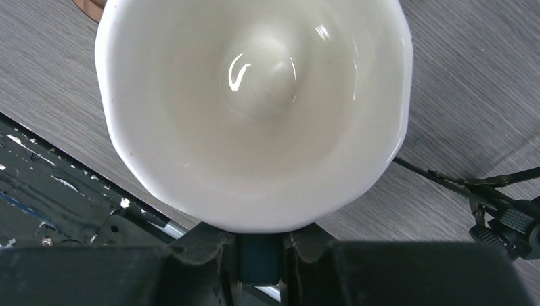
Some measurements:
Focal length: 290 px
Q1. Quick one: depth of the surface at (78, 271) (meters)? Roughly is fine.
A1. 0.03 m

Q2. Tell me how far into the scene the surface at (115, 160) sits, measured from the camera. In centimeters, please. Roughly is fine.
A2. 23 cm

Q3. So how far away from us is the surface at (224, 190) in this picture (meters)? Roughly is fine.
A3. 0.09 m

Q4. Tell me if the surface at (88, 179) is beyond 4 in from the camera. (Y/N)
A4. Y

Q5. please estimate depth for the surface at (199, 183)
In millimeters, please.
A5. 85 mm

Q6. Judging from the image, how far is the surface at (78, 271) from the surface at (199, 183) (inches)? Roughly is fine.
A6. 2 in

